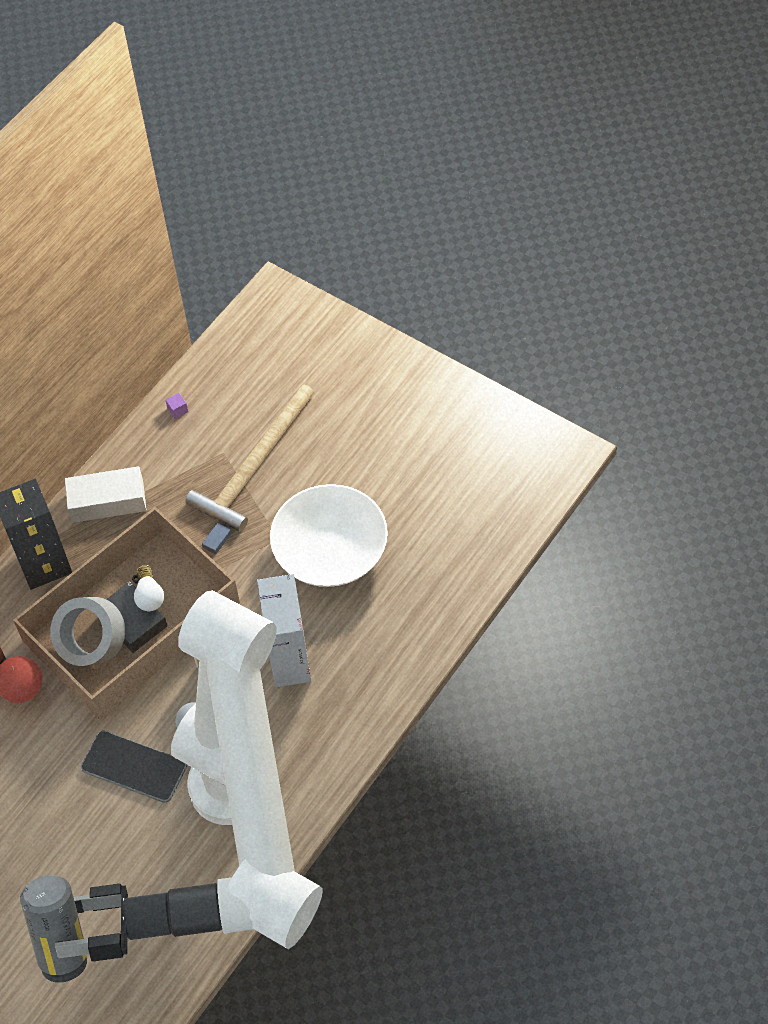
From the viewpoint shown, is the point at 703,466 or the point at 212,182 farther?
the point at 212,182

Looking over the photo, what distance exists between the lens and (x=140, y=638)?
2993 mm

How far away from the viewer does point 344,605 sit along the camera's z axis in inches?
119.80

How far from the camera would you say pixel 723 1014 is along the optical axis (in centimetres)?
329.0

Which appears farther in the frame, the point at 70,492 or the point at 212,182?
the point at 212,182

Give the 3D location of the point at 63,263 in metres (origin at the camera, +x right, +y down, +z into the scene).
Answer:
(-0.580, -0.449, 3.346)

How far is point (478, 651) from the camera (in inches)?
145.15

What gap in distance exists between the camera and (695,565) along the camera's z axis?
148.40 inches

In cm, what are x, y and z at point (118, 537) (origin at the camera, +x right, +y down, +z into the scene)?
(-43.6, 4.2, 304.1)

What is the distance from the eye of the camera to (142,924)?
2.470 m

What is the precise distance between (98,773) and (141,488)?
1.659 ft

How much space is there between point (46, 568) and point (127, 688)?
25.8 cm

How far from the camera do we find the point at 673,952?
131.97 inches

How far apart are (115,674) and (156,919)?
0.604 metres

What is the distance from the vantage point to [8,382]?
11.097 feet

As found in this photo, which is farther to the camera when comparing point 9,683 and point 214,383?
point 214,383

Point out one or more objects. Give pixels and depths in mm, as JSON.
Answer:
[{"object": "hammer", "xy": [249, 467], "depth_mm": 3163}]

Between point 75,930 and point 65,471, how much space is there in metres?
1.419
